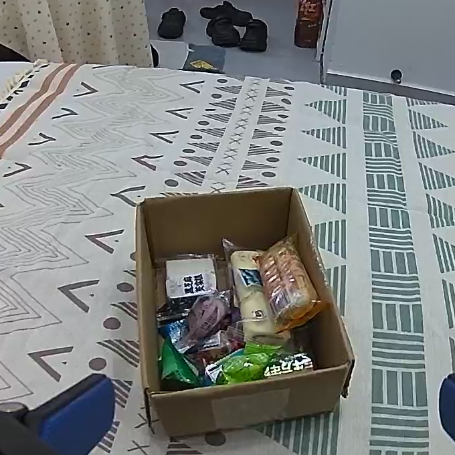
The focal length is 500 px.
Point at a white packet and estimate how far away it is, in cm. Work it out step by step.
Position in the image: (189, 281)
Endpoints: (165, 278), (215, 274)
Apparent size = √((215 − 165)² + (278 − 274)²) = 50 px
Physical size ≈ 4.9 cm
Distance = focal length × physical size ÷ apparent size = 500 × 4.9 ÷ 50 = 49.0 cm
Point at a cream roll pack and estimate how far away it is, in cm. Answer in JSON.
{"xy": [248, 294], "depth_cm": 44.0}
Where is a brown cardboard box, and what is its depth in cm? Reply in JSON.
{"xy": [250, 404], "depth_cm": 35.6}
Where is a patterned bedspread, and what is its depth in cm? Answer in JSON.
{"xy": [417, 228], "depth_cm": 60.6}
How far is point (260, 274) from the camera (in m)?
0.445
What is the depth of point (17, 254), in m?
0.504
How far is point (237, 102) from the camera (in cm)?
79.9
